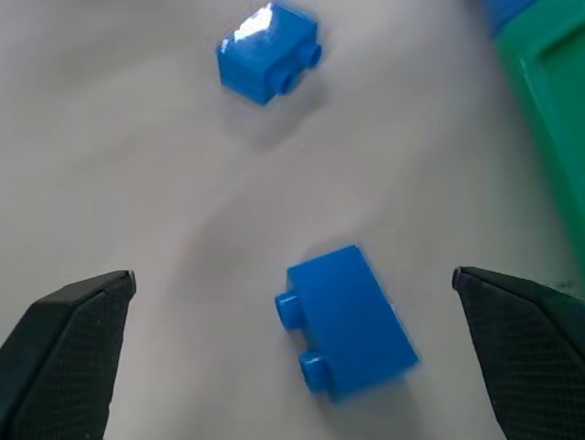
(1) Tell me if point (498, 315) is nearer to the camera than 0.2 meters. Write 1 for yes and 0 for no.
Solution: 1
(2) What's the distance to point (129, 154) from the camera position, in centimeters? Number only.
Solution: 16.3
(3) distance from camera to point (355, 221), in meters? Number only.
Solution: 0.150
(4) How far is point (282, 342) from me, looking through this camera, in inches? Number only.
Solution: 5.1
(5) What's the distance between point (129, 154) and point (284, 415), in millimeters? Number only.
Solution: 101
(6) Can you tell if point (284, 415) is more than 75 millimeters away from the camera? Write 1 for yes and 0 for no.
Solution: 1
